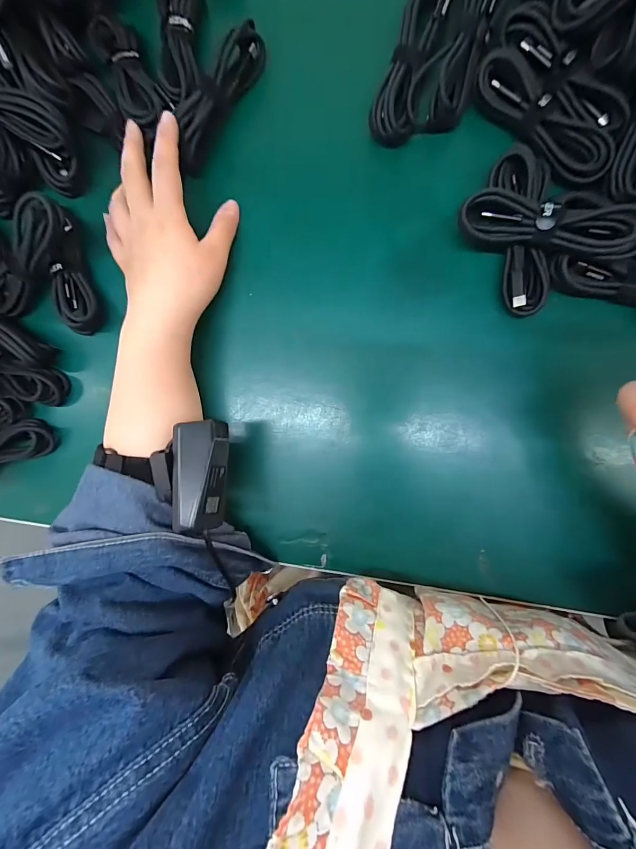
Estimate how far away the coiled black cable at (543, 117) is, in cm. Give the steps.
Edge pixels: (484, 58), (610, 166)
True span ≈ 11.8 cm
Apparent span = √((610 - 484)² + (166 - 58)²) = 166 px
Focal length ≈ 340 px
Distance from the camera = focal length × true span / apparent span = 340 × 11.8 / 166 = 24.2 cm
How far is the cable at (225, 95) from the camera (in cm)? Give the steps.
Edge pixels: (257, 32), (179, 154)
True span ≈ 11.2 cm
Apparent span = √((257 - 179)² + (154 - 32)²) = 145 px
Distance from the camera = focal length × true span / apparent span = 340 × 11.2 / 145 = 26.3 cm
